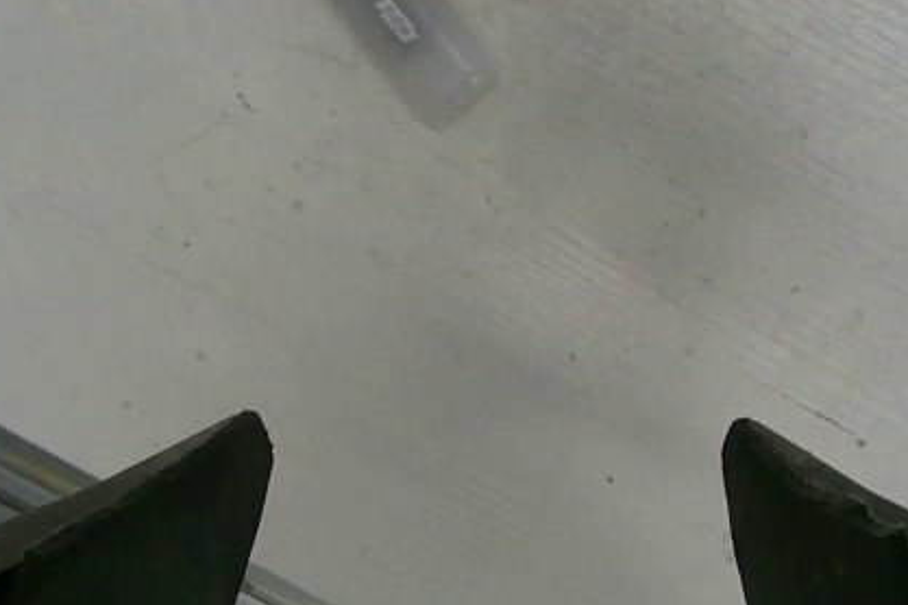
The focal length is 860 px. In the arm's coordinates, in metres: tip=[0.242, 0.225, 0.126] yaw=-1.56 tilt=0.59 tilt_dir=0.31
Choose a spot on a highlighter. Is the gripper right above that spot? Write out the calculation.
Highlighter: at (406, 25)
Spot straight below the gripper: (583, 280)
Offset right in the image ≈ -0.046 m
Offset up in the image ≈ 0.071 m
Image right, in the arm's axes = (cos(yaw), sin(yaw)) = (cos(-1.56), sin(-1.56)) = (0.011, -1.000)
Image up, in the arm's axes = (-sin(yaw), cos(yaw)) = (1.000, 0.011)
Move = offset right × image right + offset up × image up = -0.046 × (0.011, -1.000) + 0.071 × (1.000, 0.011) = (0.070, 0.047) m
Goal = tip + move = (0.242, 0.225) + (0.070, 0.047) = (0.312, 0.272) m
Length of the move = √(0.070² + 0.047²) = 0.084 m
Lined up (within 0.02 m)? 0.084 ≥ 0.02, so no
